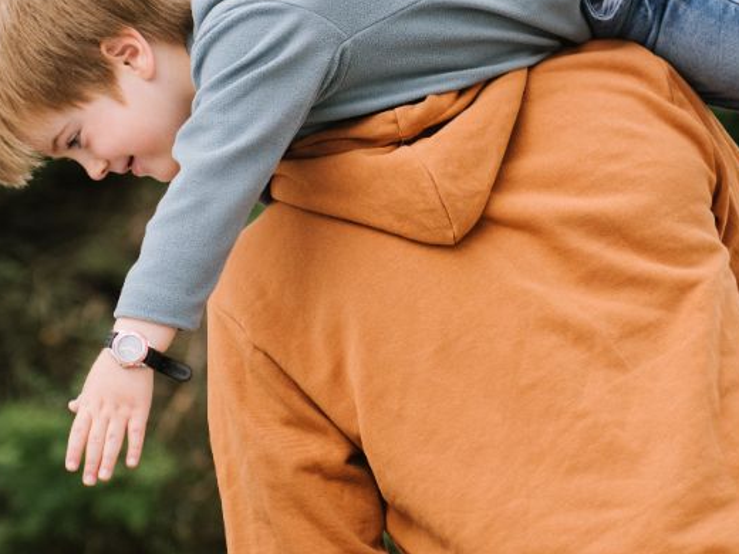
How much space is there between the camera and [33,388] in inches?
350

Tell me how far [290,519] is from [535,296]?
353mm

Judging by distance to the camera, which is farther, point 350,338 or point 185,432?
point 185,432

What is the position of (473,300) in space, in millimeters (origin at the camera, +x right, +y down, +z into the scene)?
(92, 20, 1676)

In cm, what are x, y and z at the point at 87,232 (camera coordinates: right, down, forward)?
(-145, -23, 975)

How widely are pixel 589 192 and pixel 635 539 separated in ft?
1.00

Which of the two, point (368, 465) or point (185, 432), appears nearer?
point (368, 465)

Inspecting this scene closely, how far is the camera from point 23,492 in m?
8.17

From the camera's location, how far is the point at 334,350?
1734 mm

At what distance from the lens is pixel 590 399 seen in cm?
165

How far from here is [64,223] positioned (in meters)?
9.82

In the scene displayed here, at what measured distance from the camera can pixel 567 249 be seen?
167 centimetres

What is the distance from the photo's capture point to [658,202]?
170cm

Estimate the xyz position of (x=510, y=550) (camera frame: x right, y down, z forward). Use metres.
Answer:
(0.12, 0.24, 1.67)

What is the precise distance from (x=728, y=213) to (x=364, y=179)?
41 cm

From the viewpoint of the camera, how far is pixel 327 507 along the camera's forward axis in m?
1.83

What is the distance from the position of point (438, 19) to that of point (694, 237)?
0.99 ft

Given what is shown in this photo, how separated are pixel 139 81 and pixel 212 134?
0.72 ft

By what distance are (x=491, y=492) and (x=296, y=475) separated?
220mm

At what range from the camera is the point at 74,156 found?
1942 millimetres
